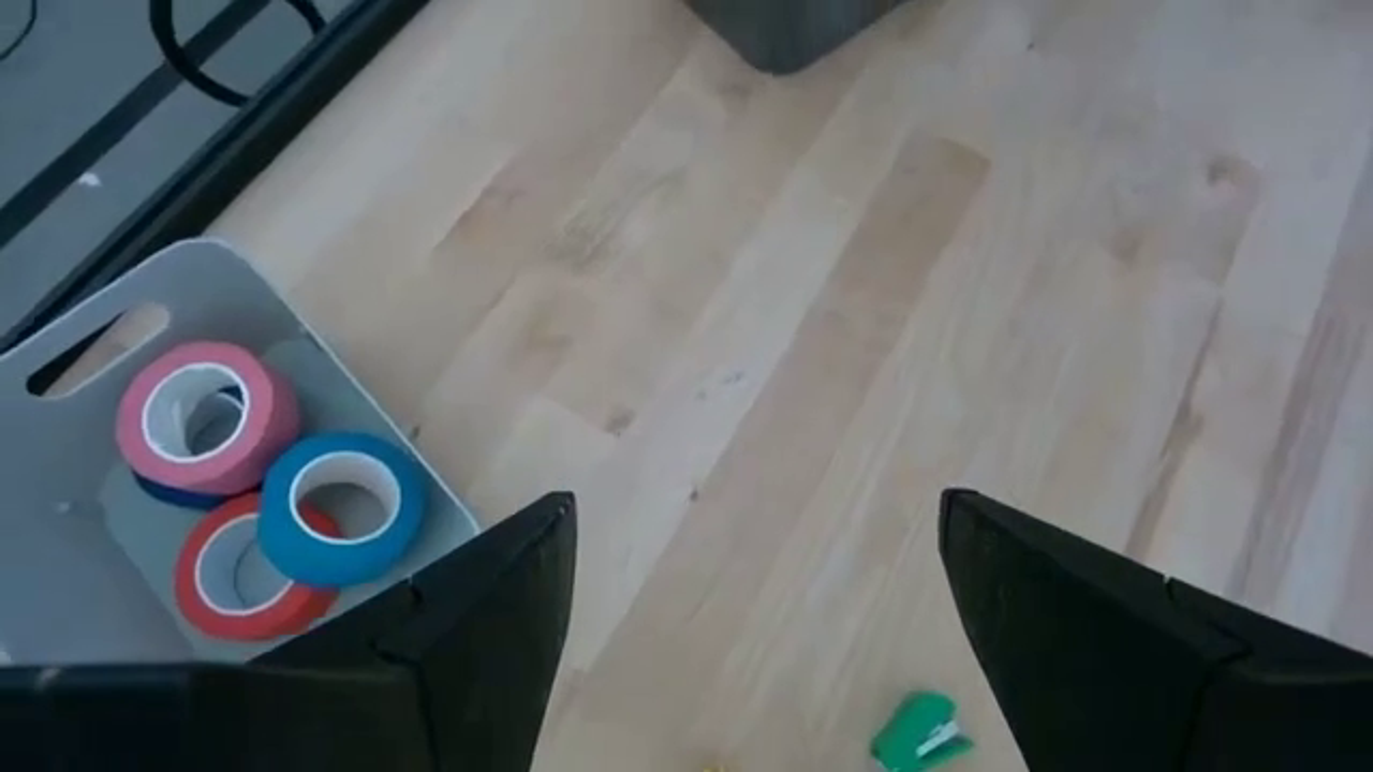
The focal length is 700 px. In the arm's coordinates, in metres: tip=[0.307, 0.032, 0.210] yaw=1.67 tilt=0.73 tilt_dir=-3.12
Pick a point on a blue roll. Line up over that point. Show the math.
Blue roll: at (331, 459)
Spot straight below the gripper: (684, 612)
Offset right in the picture ≈ -0.151 m
Offset up in the picture ≈ 0.058 m
Picture right, in the arm's axes = (cos(yaw), sin(yaw)) = (cos(1.67), sin(1.67)) = (-0.099, 0.995)
Picture up, in the arm's axes = (-sin(yaw), cos(yaw)) = (-0.995, -0.099)
Move = offset right · picture right + offset up · picture up = -0.151 · (-0.099, 0.995) + 0.058 · (-0.995, -0.099) = (-0.043, -0.156) m
Target = tip + move = (0.307, 0.032) + (-0.043, -0.156) = (0.264, -0.124) m
Distance to move = √((-0.043)² + (-0.156)²) = 0.162 m
Lined up before moving (within 0.02 m)? 0.162 ≥ 0.02, so no
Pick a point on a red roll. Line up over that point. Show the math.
Red roll: at (222, 537)
Spot straight below the gripper: (684, 612)
Offset right in the picture ≈ -0.195 m
Offset up in the picture ≈ 0.027 m
Picture right, in the arm's axes = (cos(yaw), sin(yaw)) = (cos(1.67), sin(1.67)) = (-0.099, 0.995)
Picture up, in the arm's axes = (-sin(yaw), cos(yaw)) = (-0.995, -0.099)
Move = offset right · picture right + offset up · picture up = -0.195 · (-0.099, 0.995) + 0.027 · (-0.995, -0.099) = (-0.008, -0.197) m
Target = tip + move = (0.307, 0.032) + (-0.008, -0.197) = (0.299, -0.165) m
Distance to move = √((-0.008)² + (-0.197)²) = 0.197 m
Lined up before moving (within 0.02 m)? 0.197 ≥ 0.02, so no
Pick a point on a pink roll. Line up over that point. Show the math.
Pink roll: at (202, 367)
Spot straight below the gripper: (684, 612)
Offset right in the picture ≈ -0.204 m
Offset up in the picture ≈ 0.093 m
Picture right, in the arm's axes = (cos(yaw), sin(yaw)) = (cos(1.67), sin(1.67)) = (-0.099, 0.995)
Picture up, in the arm's axes = (-sin(yaw), cos(yaw)) = (-0.995, -0.099)
Move = offset right · picture right + offset up · picture up = -0.204 · (-0.099, 0.995) + 0.093 · (-0.995, -0.099) = (-0.072, -0.212) m
Target = tip + move = (0.307, 0.032) + (-0.072, -0.212) = (0.235, -0.180) m
Distance to move = √((-0.072)² + (-0.212)²) = 0.224 m
Lined up before moving (within 0.02 m)? 0.224 ≥ 0.02, so no
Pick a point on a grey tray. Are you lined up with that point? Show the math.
Grey tray: at (93, 537)
Spot straight below the gripper: (684, 612)
Offset right in the picture ≈ -0.250 m
Offset up in the picture ≈ 0.027 m
Picture right, in the arm's axes = (cos(yaw), sin(yaw)) = (cos(1.67), sin(1.67)) = (-0.099, 0.995)
Picture up, in the arm's axes = (-sin(yaw), cos(yaw)) = (-0.995, -0.099)
Move = offset right · picture right + offset up · picture up = -0.250 · (-0.099, 0.995) + 0.027 · (-0.995, -0.099) = (-0.002, -0.251) m
Target = tip + move = (0.307, 0.032) + (-0.002, -0.251) = (0.305, -0.219) m
Distance to move = √((-0.002)² + (-0.251)²) = 0.251 m
Lined up (within 0.02 m)? 0.251 ≥ 0.02, so no
